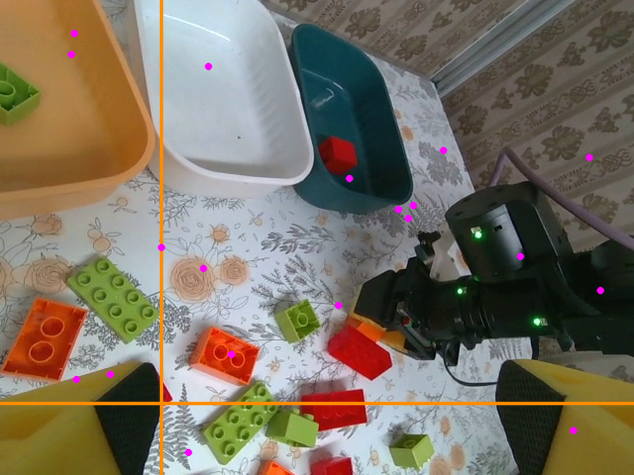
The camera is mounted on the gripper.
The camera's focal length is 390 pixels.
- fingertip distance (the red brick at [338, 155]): 409 millimeters
